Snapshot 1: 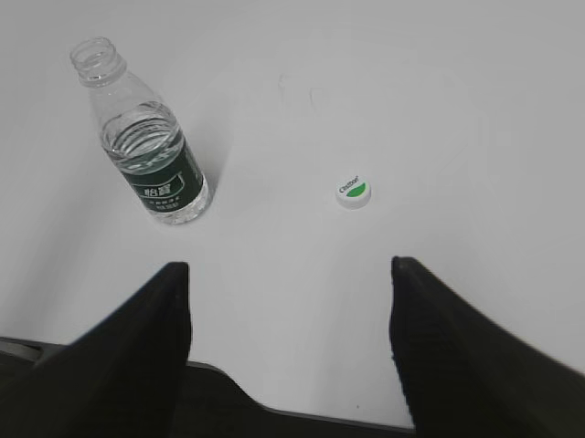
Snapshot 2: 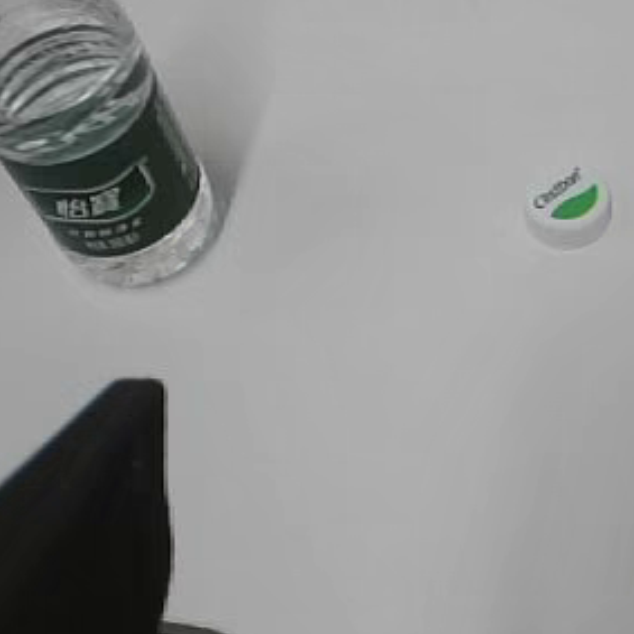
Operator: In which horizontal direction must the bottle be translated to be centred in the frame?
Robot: Right
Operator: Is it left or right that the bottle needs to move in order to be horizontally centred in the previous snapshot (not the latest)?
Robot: Right
